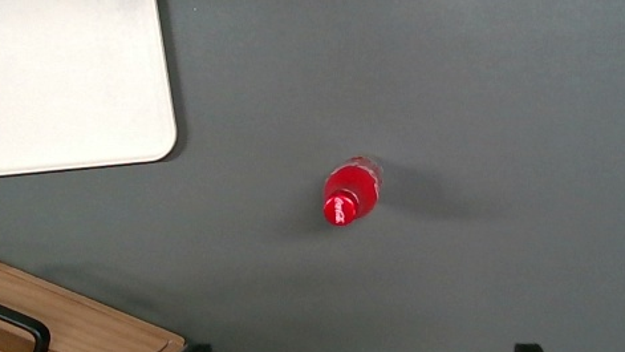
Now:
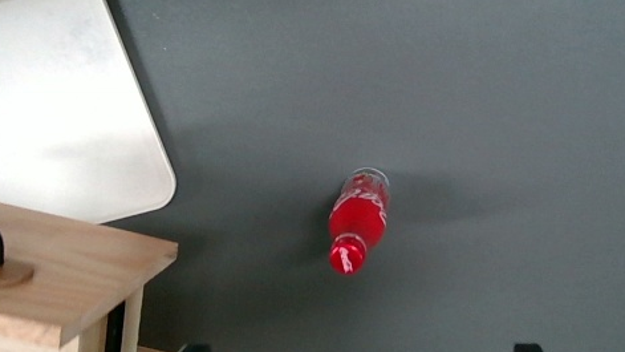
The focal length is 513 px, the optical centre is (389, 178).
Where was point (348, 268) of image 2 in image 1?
[340, 220]
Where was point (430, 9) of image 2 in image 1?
[449, 15]
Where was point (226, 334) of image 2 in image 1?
[192, 301]
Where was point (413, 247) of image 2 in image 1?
[395, 240]
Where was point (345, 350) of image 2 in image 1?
[310, 337]
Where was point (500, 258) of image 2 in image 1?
[478, 264]
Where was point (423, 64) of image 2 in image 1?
[435, 64]
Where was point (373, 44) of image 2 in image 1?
[391, 38]
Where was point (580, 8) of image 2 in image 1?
[585, 38]
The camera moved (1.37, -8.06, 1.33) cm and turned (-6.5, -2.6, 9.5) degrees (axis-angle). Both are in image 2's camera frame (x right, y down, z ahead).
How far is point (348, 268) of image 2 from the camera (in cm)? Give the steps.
In image 1: (340, 220)
Lens distortion: small
Corrected for the turn = (340, 220) rotated by (6.5, 2.6, -9.5) degrees = (366, 167)
Shift in y = 167 - 268 = -101 px
Pixels from centre = 167 - 178 = -11 px
Depth = (focal length * move down - pixels from centre * move ahead) / shift = (513 * (-8.06) - (-11) * 1.33) / (-101) = (-4134.78 - (-14.63)) / (-101) = -4120.15 / (-101) = 40.8 cm
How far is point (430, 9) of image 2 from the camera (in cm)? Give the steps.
In image 1: (449, 15)
Lens distortion: small
Corrected for the turn = (449, 15) rotated by (6.5, 2.6, -9.5) degrees = (442, -63)
Shift in y = -63 - 9 = -72 px
Pixels from centre = -63 - 178 = -241 px
Depth = (focal length * move down - pixels from centre * move ahead) / shift = (513 * (-8.06) - (-241) * 1.33) / (-72) = (-4134.78 - (-320.53)) / (-72) = -3814.25 / (-72) = 53.0 cm
